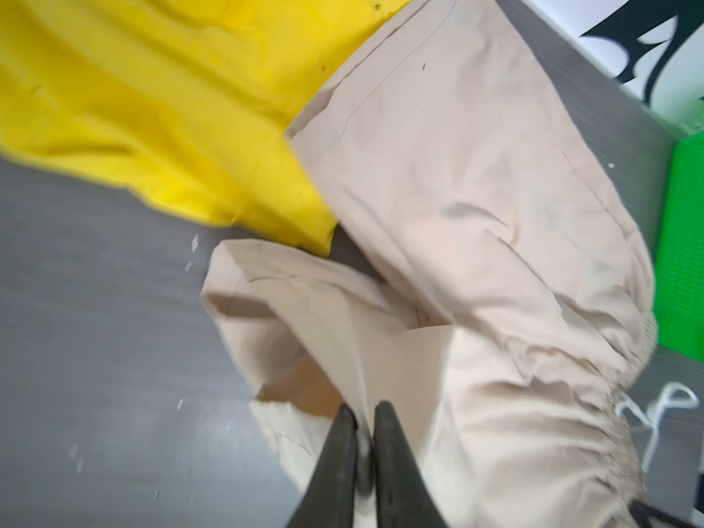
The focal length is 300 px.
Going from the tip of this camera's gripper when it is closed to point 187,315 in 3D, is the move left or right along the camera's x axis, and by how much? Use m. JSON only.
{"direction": "left", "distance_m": 0.132}

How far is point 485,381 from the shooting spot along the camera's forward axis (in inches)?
12.25

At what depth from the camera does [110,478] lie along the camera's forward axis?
228 mm

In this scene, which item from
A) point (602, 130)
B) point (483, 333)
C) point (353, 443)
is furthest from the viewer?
point (602, 130)

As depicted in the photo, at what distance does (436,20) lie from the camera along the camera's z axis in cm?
27.1

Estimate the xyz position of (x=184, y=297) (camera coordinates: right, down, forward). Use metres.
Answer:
(-0.131, 0.024, 0.238)

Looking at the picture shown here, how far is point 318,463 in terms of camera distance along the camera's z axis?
7.0 centimetres

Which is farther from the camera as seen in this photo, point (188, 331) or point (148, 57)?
point (188, 331)

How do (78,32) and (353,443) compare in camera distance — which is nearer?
(353,443)

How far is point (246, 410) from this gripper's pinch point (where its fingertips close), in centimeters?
19.8

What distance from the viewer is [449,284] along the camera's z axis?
302 millimetres

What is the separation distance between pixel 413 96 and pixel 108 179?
0.834ft

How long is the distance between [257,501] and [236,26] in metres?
0.361

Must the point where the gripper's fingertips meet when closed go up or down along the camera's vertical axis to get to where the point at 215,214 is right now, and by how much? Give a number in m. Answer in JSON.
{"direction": "up", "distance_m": 0.083}

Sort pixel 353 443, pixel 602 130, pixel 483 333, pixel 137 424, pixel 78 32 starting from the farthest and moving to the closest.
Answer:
1. pixel 602 130
2. pixel 483 333
3. pixel 137 424
4. pixel 78 32
5. pixel 353 443

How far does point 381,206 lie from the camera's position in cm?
26.5

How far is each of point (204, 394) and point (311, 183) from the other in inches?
7.11

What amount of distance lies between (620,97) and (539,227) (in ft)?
0.840

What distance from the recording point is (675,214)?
1.381 ft

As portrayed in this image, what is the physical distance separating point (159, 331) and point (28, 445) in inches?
3.92

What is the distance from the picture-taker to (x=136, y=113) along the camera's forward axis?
199mm

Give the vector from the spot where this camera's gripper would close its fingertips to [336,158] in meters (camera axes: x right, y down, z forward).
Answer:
(-0.015, -0.128, 0.143)

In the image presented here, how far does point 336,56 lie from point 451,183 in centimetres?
15.6

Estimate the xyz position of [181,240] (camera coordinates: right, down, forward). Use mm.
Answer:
(-133, -18, 235)

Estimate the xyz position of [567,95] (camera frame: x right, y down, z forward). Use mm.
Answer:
(282, -206, 369)

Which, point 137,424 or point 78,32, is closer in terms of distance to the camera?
point 78,32

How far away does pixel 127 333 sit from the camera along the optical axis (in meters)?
0.227
